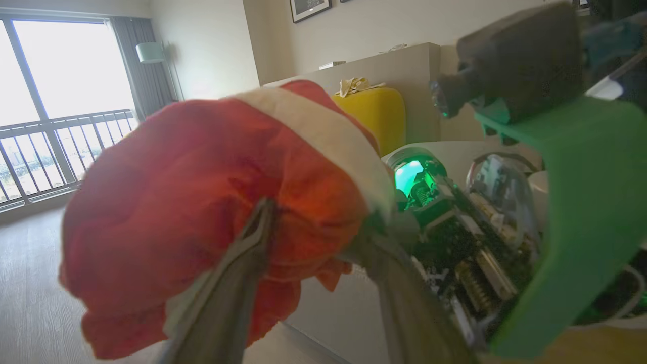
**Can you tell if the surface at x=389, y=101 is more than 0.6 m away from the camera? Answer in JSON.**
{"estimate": true}

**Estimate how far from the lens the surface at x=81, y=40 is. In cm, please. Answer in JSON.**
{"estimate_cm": 266}

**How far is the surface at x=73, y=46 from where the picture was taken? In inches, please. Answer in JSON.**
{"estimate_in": 103}

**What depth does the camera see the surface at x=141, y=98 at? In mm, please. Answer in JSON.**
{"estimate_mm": 3012}

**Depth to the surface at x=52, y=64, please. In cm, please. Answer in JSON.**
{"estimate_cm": 250}

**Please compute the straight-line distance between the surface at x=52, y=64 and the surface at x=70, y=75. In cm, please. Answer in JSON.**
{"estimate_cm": 18}

